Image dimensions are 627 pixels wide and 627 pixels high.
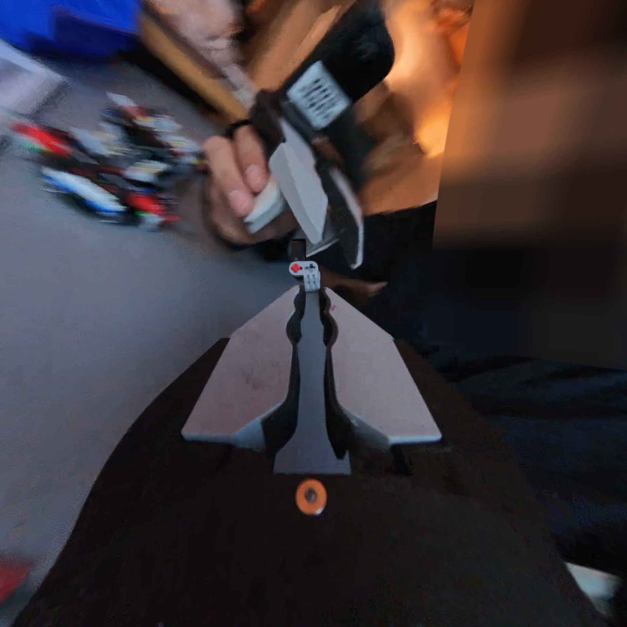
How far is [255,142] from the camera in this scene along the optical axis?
0.195m

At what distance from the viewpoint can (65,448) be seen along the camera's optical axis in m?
0.116

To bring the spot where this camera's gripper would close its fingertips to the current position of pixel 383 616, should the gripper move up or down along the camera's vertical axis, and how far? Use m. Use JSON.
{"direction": "down", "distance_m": 0.058}

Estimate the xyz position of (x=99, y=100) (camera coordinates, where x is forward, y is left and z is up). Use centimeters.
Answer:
(30.4, 24.8, 24.6)

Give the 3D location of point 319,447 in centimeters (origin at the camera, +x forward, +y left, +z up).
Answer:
(21.6, -0.5, -11.0)

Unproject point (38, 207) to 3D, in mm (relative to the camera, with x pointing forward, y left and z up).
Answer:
(174, 182, 70)

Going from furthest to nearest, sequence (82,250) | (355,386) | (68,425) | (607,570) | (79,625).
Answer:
(607,570) → (82,250) → (68,425) → (355,386) → (79,625)

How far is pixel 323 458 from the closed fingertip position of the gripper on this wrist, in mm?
145

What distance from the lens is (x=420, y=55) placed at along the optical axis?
4260 mm

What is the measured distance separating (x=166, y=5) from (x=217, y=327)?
782mm

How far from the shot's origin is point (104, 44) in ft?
1.104

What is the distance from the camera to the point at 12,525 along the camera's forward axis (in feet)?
0.314

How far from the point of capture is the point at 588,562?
20.2cm

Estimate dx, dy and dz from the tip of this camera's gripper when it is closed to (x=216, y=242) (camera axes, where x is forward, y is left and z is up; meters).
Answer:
(0.144, 0.109, 0.065)

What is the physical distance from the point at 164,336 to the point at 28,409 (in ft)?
0.243

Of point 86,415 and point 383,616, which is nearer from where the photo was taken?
point 383,616

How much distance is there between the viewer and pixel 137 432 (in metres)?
0.064

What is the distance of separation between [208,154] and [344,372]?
21.1cm

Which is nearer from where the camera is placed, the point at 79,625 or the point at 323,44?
the point at 79,625

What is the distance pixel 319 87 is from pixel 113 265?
0.204 m

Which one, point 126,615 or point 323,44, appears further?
point 323,44

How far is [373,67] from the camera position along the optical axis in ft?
0.622

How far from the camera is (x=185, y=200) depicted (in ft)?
0.995

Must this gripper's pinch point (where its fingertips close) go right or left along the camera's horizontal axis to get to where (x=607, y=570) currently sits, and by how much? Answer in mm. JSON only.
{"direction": "right", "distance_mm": 221}

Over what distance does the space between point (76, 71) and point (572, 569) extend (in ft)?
2.249

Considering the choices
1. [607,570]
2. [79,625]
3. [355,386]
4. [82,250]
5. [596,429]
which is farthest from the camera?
[596,429]
